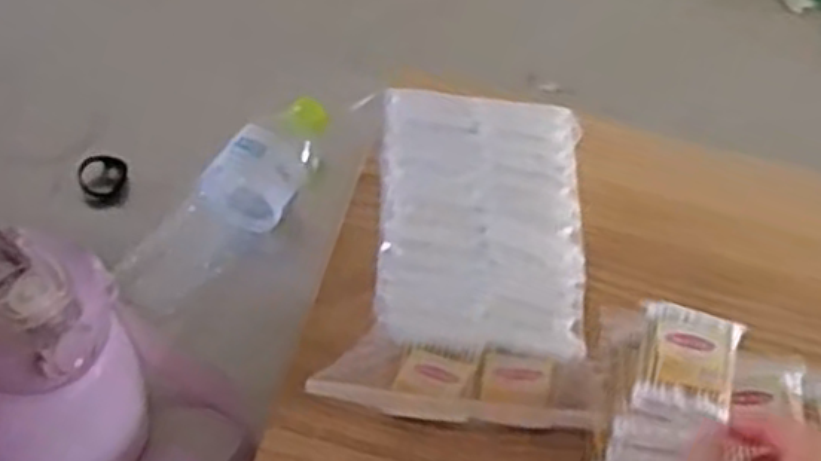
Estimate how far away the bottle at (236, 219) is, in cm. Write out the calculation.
Endpoints: (322, 104), (140, 308)
Physical size ~ 19.9 cm
Size in pixels = sqrt((322 - 140)**2 + (308 - 104)**2) = 273 px
Focal length ~ 1000 px
Depth = focal length * physical size / size in pixels = 1000 * 19.9 / 273 = 72.9 cm
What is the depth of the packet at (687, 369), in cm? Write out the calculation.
Endpoints: (695, 309), (674, 420)
Physical size ~ 6.6 cm
Size in pixels = sqrt((695 - 674)**2 + (420 - 309)**2) = 113 px
Depth = focal length * physical size / size in pixels = 1000 * 6.6 / 113 = 58.4 cm
